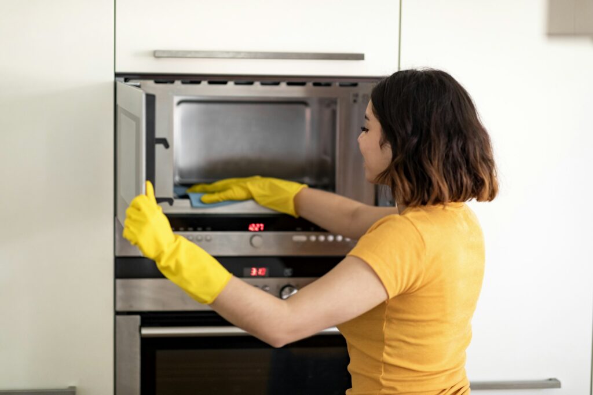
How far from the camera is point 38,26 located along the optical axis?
1436 millimetres

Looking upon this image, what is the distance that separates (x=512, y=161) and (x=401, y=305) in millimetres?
631

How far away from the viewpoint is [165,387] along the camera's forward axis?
1.53m

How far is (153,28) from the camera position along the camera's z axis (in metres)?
1.47

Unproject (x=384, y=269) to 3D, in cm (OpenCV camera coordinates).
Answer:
(13, 10, 104)

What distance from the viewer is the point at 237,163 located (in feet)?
5.34

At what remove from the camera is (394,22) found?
5.03 ft

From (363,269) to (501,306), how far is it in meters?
0.70

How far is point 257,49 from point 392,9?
0.30 m

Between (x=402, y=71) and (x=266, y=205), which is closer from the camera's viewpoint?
(x=402, y=71)

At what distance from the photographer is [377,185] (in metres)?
1.57

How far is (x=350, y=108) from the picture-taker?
1541mm

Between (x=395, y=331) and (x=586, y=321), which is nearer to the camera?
(x=395, y=331)

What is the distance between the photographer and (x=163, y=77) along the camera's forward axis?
4.91 feet

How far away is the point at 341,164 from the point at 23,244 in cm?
69

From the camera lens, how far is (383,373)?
116 cm

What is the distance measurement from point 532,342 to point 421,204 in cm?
68

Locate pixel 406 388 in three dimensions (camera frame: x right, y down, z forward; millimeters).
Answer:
(177, 308, 1152)

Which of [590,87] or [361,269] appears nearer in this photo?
[361,269]

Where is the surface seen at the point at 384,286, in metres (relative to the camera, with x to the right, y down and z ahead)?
(0.13, 0.13, 1.04)

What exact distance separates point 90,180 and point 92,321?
0.30 m
